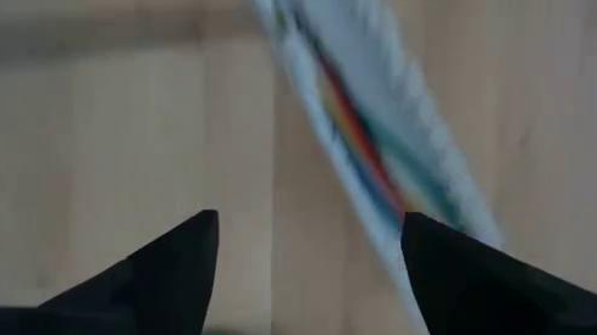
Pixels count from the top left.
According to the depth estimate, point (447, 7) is 9.3 in from the camera.
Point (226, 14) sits 9.4 in from the camera.
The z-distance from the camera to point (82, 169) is 9.7 in.
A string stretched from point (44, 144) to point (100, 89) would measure 2.0 in.
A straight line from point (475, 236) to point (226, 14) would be 8.0 in long.
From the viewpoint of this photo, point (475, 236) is 9.5 in away.
